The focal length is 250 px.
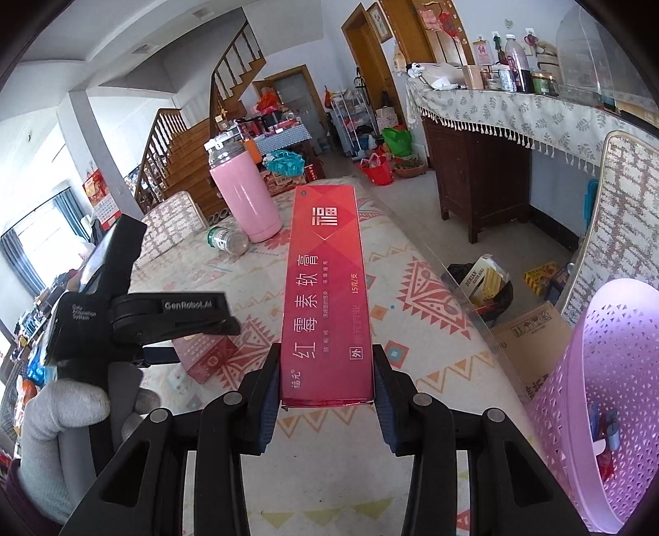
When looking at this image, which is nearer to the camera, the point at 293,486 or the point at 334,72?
the point at 293,486

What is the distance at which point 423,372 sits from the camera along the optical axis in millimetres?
157

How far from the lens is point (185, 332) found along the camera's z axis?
0.532 ft

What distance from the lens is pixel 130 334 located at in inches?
4.50

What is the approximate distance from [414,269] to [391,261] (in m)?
0.029

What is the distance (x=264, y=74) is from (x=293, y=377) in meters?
5.171

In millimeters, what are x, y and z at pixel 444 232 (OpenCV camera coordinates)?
(768, -333, 1480)

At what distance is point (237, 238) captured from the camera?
1.240 ft

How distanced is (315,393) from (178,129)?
5.653 metres

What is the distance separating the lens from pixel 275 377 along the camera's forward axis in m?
0.093

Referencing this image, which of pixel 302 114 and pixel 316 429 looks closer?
pixel 316 429

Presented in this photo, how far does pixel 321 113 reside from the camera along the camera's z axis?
153.69 inches

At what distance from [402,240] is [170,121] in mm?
5493

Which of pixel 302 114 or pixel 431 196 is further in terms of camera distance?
pixel 302 114

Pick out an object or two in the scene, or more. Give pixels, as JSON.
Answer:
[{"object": "window", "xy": [29, 256]}]

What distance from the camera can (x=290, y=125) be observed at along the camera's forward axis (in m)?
2.419

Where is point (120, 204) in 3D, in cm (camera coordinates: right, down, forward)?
(-227.7, -89.4, 203.1)

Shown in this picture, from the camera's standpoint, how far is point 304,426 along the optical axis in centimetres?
15.6
